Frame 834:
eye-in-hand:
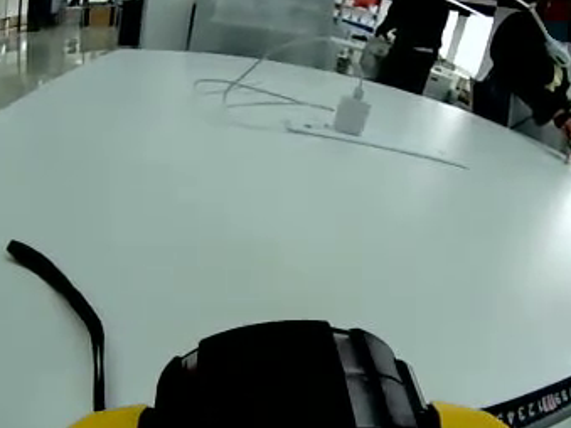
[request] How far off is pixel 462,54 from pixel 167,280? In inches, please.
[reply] roughly 259.4 in
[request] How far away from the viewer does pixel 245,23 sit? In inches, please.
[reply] roughly 39.3 in
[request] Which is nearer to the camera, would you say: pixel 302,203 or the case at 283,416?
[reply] the case at 283,416
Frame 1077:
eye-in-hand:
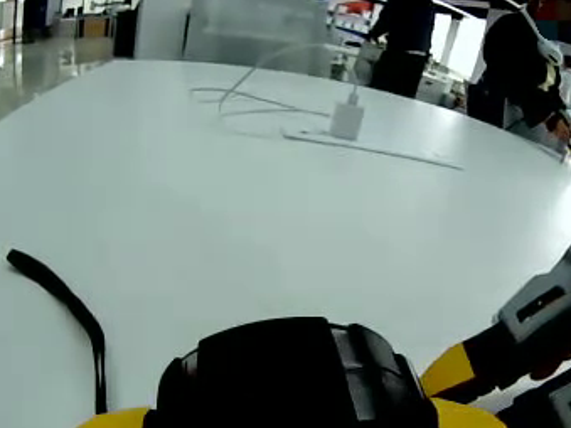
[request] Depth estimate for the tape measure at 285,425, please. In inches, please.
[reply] roughly 2.7 in
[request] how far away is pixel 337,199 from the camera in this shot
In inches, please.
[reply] roughly 13.9 in
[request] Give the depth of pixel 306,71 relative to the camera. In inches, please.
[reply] roughly 43.4 in
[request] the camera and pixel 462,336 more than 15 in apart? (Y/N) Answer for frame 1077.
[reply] N
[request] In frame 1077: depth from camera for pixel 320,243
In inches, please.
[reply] roughly 11.1 in
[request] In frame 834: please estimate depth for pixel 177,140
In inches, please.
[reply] roughly 15.2 in
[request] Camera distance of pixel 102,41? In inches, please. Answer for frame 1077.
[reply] roughly 170.1 in
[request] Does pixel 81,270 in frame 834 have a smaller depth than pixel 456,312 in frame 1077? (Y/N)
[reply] Y
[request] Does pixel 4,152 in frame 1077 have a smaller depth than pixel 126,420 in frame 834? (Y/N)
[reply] N
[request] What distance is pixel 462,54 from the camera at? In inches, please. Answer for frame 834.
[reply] roughly 206.3 in
